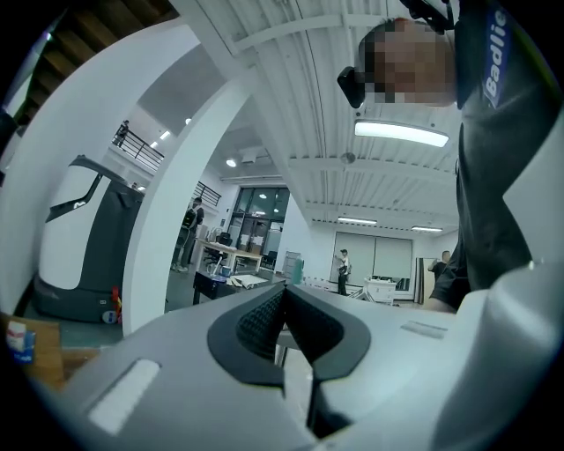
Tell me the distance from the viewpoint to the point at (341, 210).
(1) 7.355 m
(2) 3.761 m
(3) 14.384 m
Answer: 2
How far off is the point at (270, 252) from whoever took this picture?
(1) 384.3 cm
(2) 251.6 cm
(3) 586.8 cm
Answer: 3
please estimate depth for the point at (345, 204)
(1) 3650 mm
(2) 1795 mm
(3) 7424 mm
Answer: 1
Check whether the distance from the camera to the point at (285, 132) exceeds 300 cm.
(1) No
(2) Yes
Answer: 1
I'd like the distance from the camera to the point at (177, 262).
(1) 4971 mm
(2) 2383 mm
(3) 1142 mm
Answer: 2
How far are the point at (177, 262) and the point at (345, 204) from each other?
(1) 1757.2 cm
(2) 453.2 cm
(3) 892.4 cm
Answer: 2
